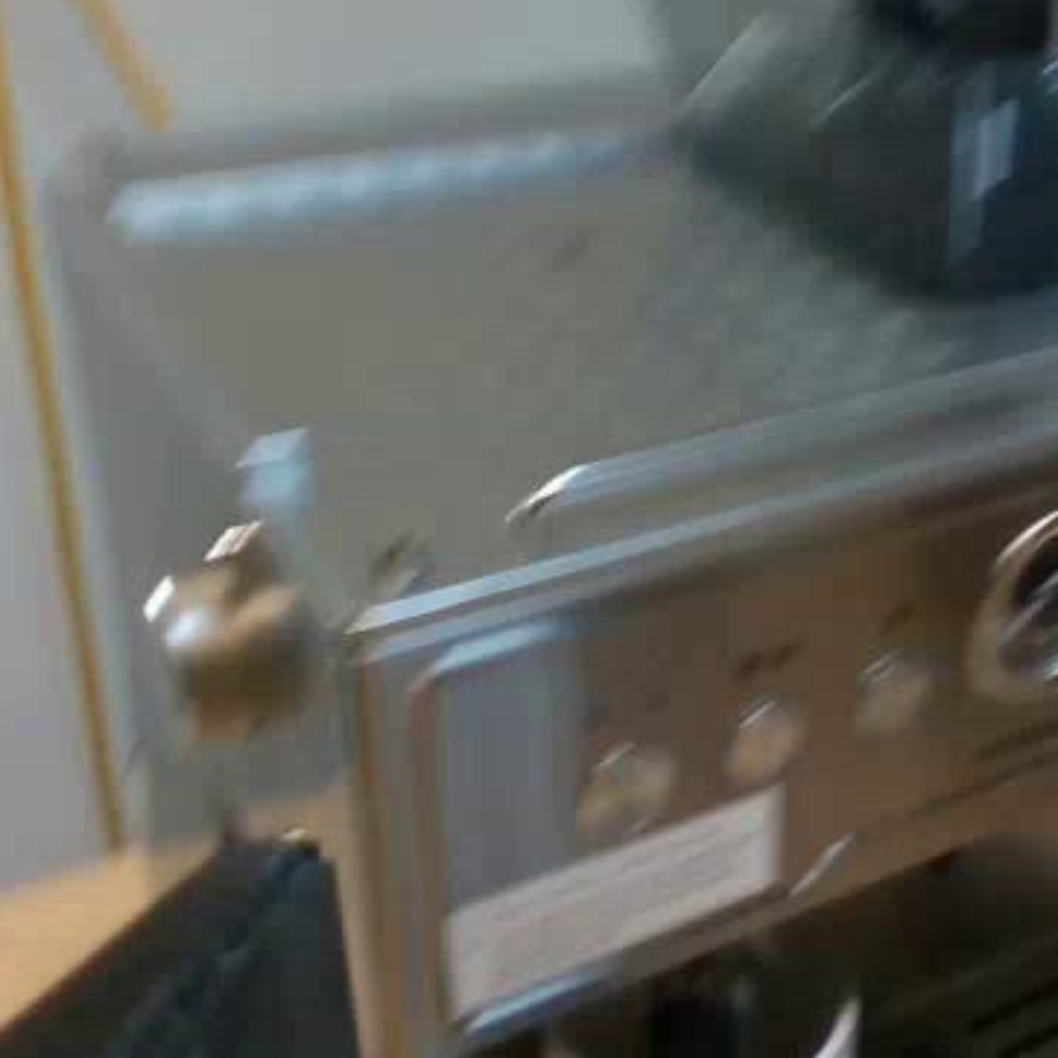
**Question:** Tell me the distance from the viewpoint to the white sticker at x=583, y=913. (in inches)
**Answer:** Roughly 13.3 in

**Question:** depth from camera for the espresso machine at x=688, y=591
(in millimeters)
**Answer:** Roughly 319 mm

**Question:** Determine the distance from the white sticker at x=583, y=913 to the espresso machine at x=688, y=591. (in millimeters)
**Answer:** Roughly 68 mm

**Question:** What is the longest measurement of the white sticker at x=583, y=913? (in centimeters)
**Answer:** Roughly 7.1 cm

